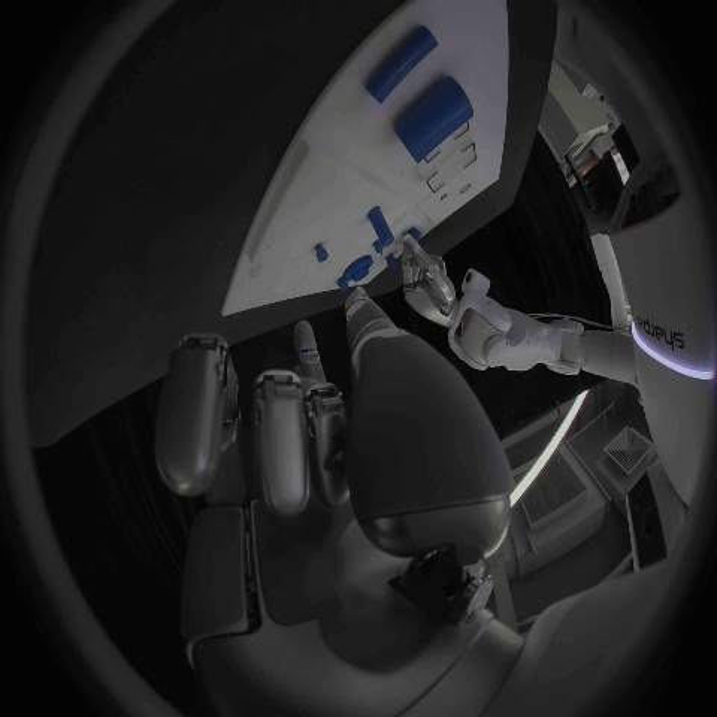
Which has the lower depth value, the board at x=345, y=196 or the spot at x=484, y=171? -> The board at x=345, y=196.
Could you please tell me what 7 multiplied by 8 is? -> It is 56.
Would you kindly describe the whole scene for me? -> A dim, wide-angle view shows large robotic fingers in the foreground and another robotic hand reaching towards a pale panel. Several blue pieces of different shapes sit on the panel, which rests against a dark surface. Parts of a white machine and a room can be seen on the right.
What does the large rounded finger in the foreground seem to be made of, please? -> It seems to be made of smooth, dark plastic or rubber, with a shinier section near its base.
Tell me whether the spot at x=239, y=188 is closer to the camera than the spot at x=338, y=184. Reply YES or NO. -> YES.
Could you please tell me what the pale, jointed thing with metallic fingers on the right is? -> It appears to be a robotic arm with a hand at its end.
